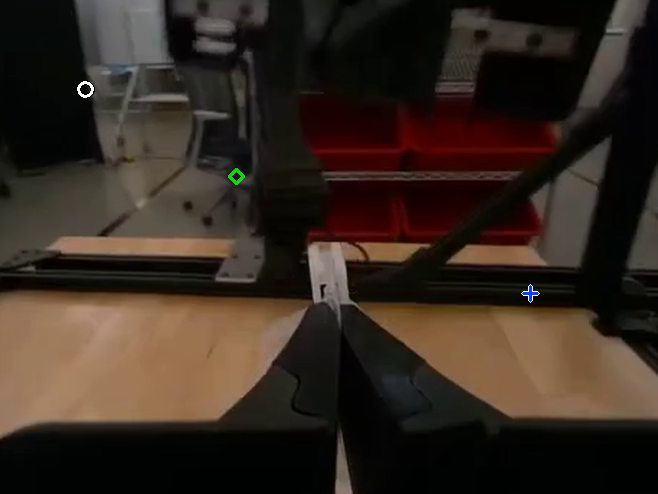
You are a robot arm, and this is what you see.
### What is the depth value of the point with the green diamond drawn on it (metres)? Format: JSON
{"result_m": 3.09}

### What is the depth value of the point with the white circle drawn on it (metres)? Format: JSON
{"result_m": 4.25}

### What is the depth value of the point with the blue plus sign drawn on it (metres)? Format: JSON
{"result_m": 0.56}

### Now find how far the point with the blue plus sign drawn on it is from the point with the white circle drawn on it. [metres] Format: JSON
{"result_m": 4.74}

